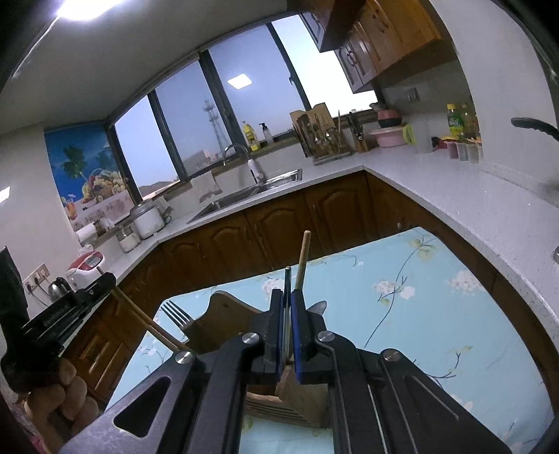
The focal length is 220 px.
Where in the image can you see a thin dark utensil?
[287, 279]

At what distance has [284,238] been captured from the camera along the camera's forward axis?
1.192m

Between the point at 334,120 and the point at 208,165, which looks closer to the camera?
the point at 334,120

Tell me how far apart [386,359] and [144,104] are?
2.285 m

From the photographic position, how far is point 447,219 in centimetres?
34.9

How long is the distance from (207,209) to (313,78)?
1.233 m

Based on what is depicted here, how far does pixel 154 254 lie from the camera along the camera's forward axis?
1224 mm

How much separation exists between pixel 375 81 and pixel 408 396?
144.3 cm

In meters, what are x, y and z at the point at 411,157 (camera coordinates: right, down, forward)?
(0.576, -0.365, 0.785)

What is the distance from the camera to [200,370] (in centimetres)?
6.5

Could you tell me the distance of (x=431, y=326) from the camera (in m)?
0.225

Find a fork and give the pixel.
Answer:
[176,314]

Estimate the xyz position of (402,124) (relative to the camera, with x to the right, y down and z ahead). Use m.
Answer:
(0.750, -0.720, 1.052)

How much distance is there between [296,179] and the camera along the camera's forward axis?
1.165 meters

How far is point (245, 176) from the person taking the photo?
151.8 centimetres

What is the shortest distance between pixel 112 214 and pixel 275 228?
1537 millimetres

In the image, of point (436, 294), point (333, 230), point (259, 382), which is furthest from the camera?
point (333, 230)

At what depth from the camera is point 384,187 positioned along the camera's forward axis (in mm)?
767

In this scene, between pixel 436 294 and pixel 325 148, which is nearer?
pixel 436 294
